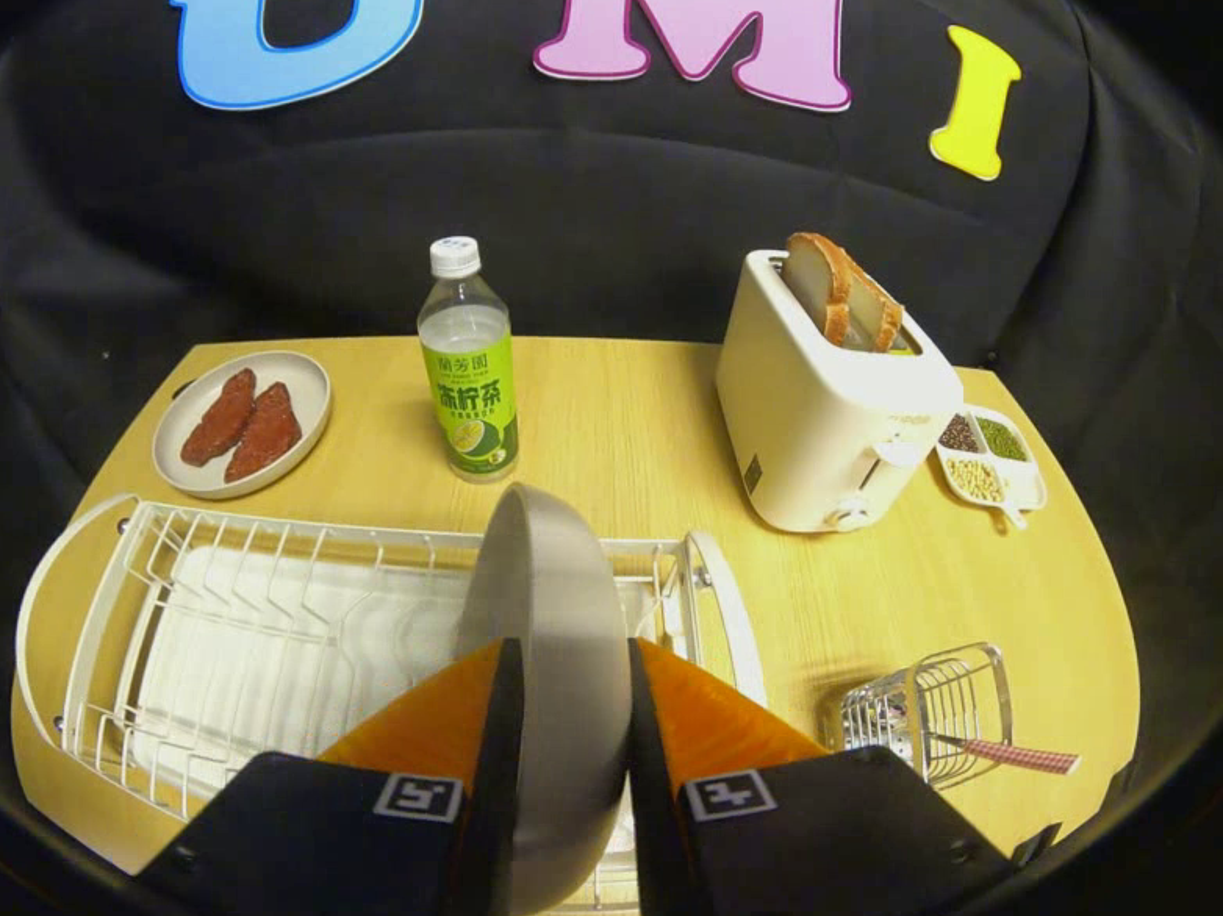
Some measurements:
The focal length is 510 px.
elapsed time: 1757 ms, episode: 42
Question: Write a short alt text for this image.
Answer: A gripper holds a grey dish over a white wire rack on a wooden table set with food and a toaster.

Question: Test: the green-labelled bottle seen at (466,363) width greater than 80mm? Answer yes or no.
Answer: no

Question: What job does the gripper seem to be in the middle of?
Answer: Handling a dish at a drying rack

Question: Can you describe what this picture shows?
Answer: Seen from a gripper with orange fingers, a rounded grey dish is held above a white dish rack on a wooden table, with a plate of meat, a bottled drink, a toaster with bread and a small wire basket around it, and colourful letters on a black cloth behind.

Question: Work out how far the green-labelled bottle seen at (466,363) is from the wooden table seen at (643,424). (Unit: mm) Just the number.
Answer: 191

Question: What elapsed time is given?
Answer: 1757 ms

